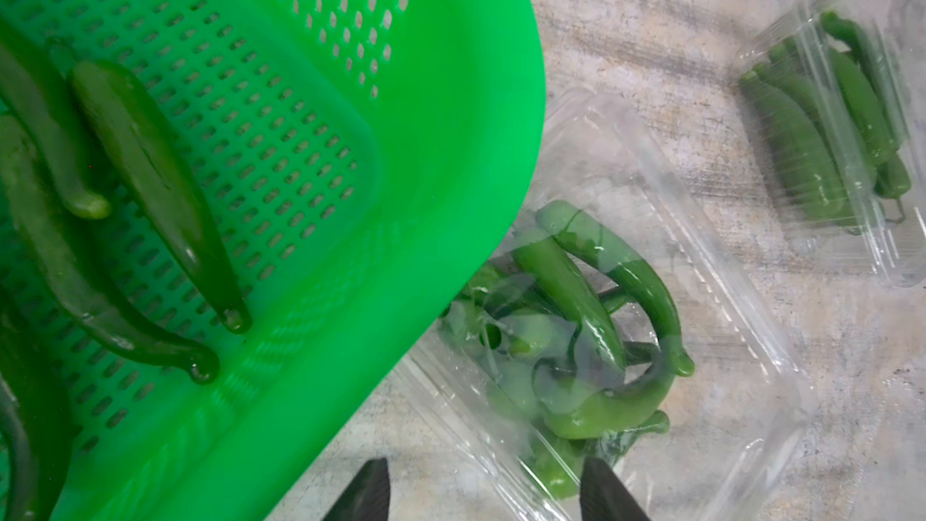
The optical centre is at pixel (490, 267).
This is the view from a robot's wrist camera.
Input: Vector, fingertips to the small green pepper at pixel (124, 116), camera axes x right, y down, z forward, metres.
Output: [-0.125, -0.098, 0.038]
